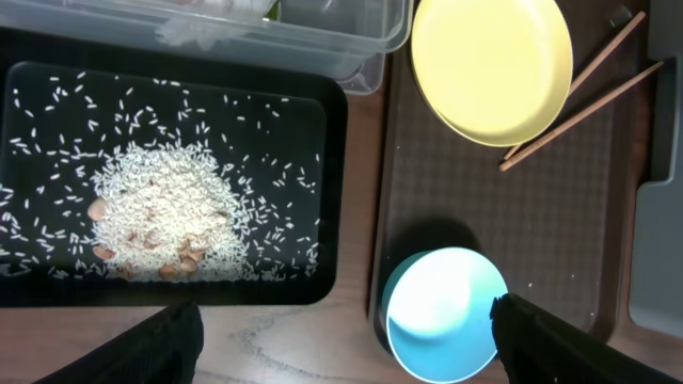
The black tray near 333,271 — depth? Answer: The camera is 30.7 centimeters from the black tray near 333,271.
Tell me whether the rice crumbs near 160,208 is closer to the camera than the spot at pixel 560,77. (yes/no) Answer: yes
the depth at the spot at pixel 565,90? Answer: Depth: 36.1 centimeters.
